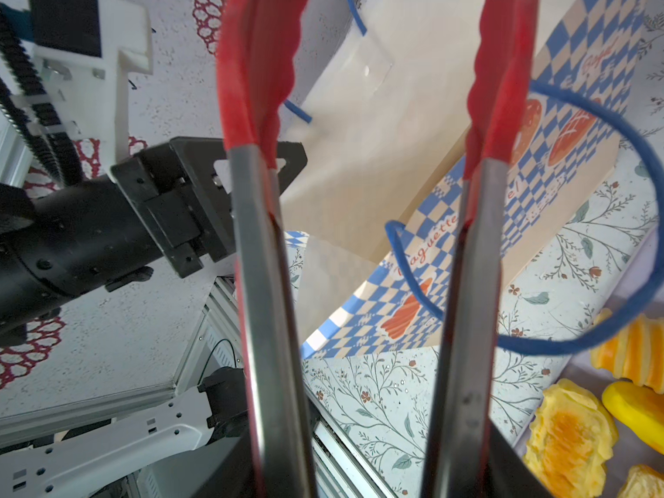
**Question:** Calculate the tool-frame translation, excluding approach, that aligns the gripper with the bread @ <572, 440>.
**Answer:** Go 19.6 cm to the right and 21.2 cm down.

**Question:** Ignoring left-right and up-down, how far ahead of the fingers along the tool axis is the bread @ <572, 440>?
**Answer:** Roughly 10.4 cm.

